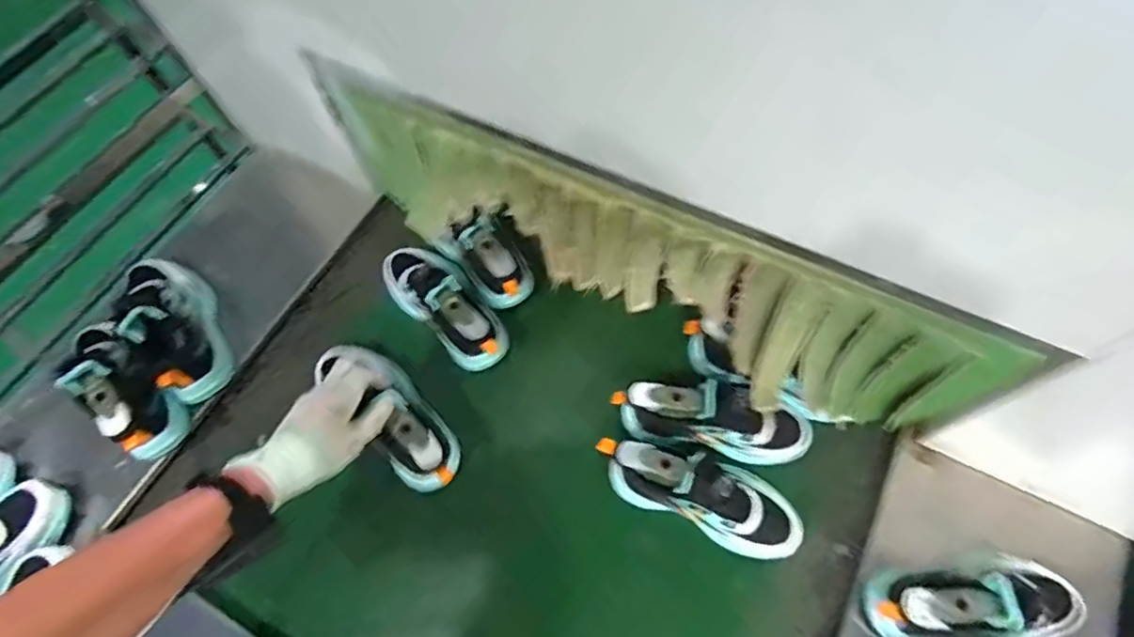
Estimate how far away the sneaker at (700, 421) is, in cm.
66.7
